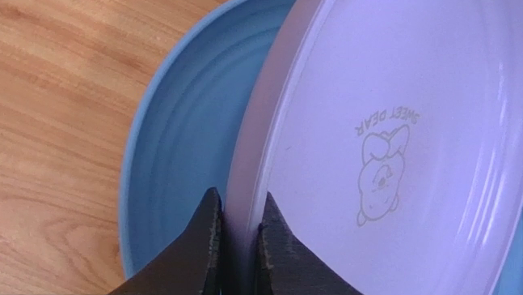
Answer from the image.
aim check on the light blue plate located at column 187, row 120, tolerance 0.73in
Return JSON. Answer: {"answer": false}
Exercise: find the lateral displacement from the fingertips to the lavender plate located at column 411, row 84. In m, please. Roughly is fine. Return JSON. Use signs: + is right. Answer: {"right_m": 0.06}
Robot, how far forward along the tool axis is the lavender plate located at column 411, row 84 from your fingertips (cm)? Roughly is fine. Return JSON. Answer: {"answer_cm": 5}
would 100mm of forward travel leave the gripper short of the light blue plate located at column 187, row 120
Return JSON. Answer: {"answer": false}
